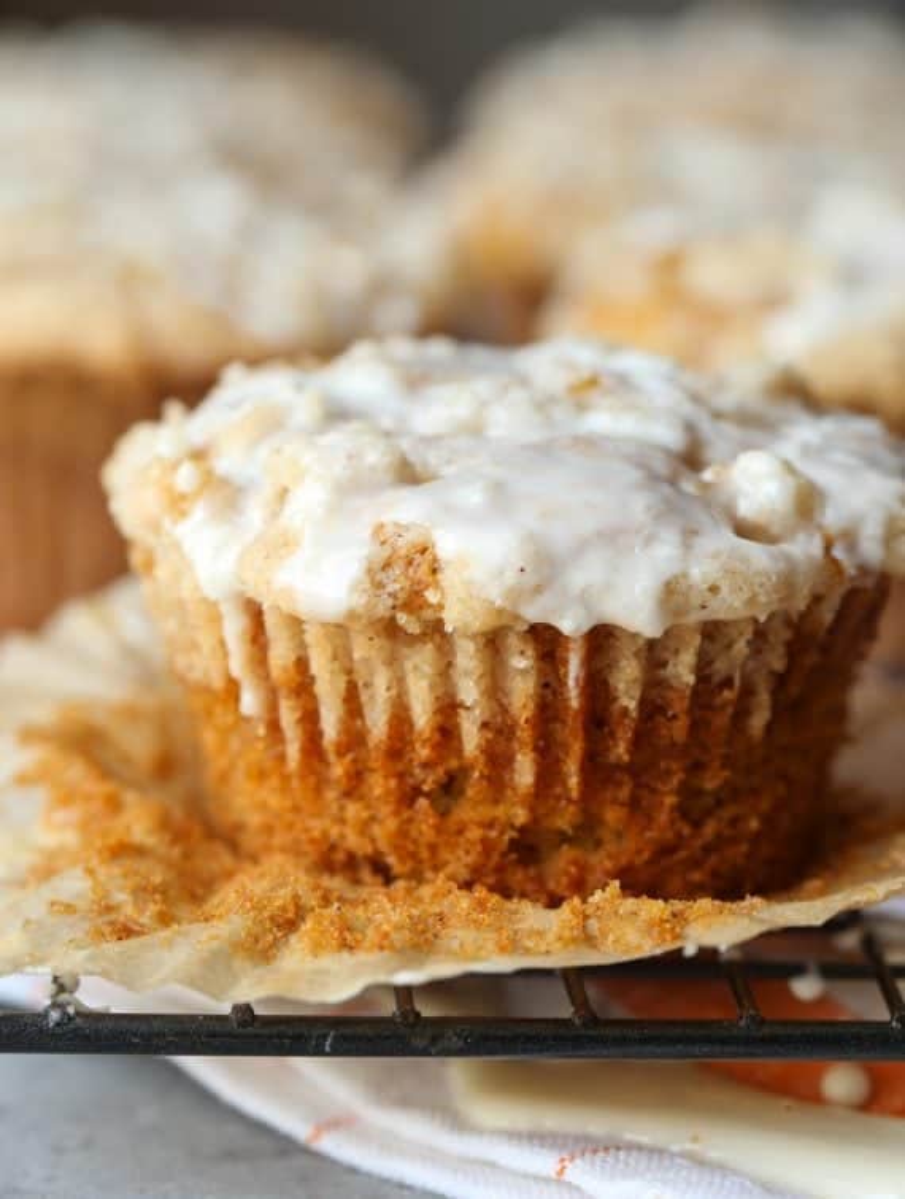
Am I right that the muffin at pixel (512, 612) is wider than 140 millimeters? Return a boolean. -> false
